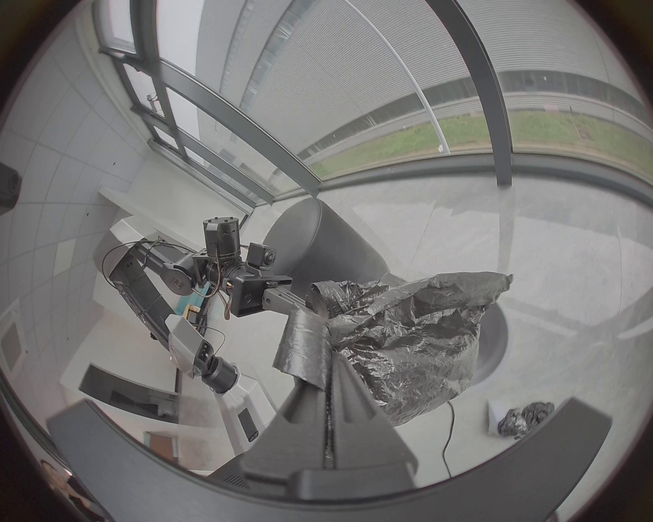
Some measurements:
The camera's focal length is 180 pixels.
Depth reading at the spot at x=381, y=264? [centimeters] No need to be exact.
59
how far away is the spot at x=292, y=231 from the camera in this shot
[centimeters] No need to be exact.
48
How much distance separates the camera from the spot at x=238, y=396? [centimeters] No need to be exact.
35
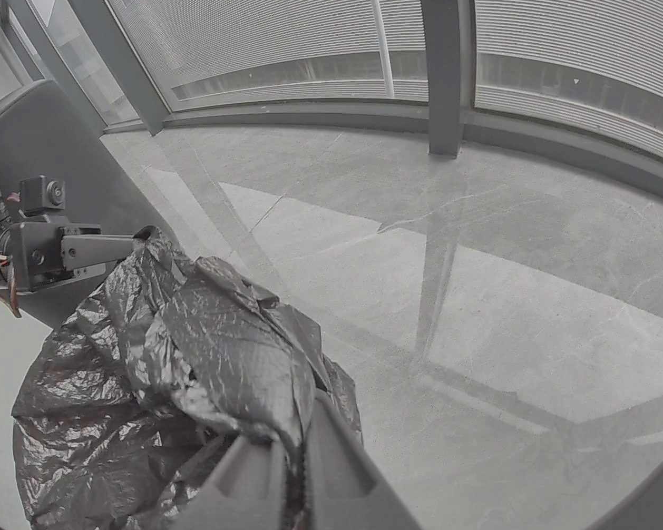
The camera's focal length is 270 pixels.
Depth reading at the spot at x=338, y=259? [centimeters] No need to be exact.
46
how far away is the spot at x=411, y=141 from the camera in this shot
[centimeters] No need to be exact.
62
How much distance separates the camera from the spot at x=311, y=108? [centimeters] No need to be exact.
76
